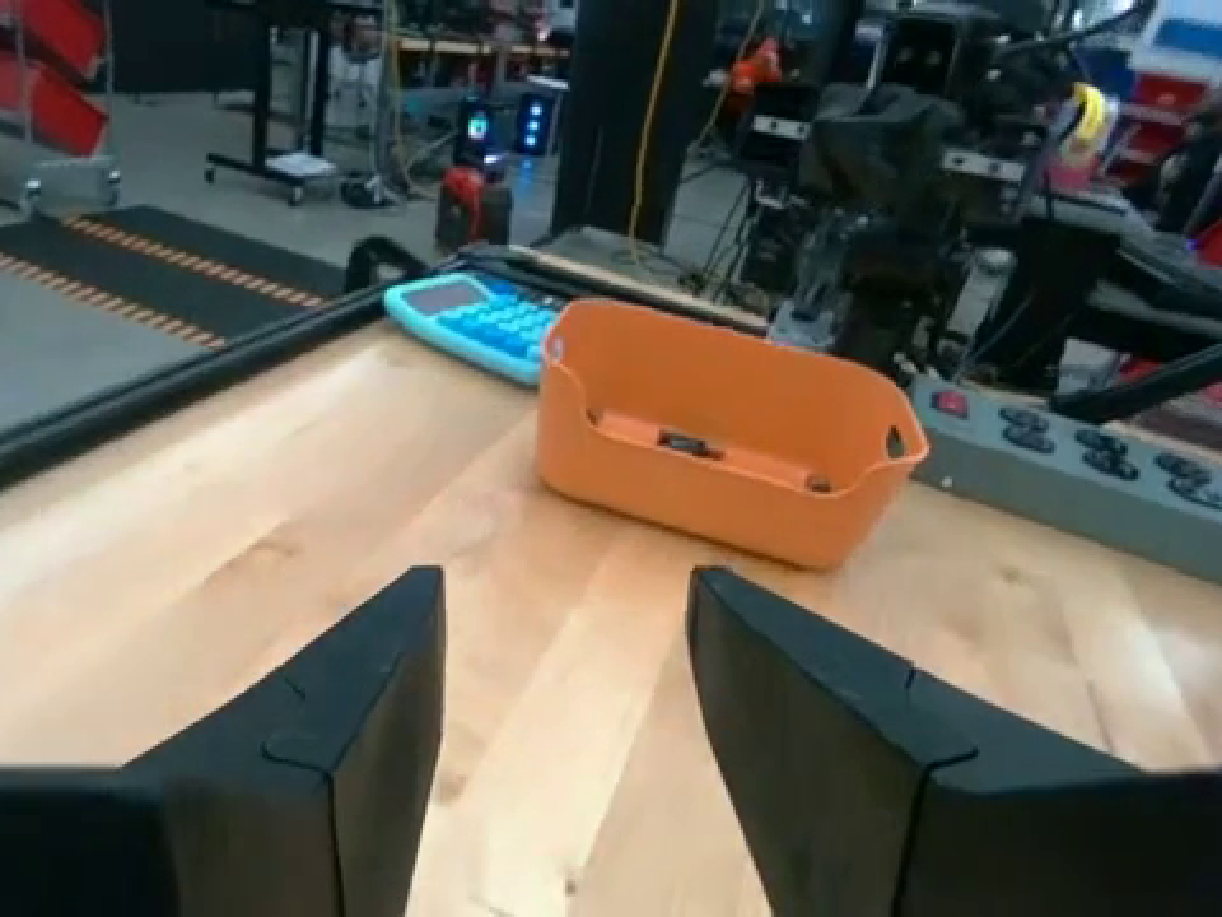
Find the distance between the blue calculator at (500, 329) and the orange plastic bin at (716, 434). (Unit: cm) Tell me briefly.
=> Straight line: 17.8 cm.
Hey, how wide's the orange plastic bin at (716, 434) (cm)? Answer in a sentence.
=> I'd say 18.7 cm.
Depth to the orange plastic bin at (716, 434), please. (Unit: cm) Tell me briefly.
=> About 53.5 cm.
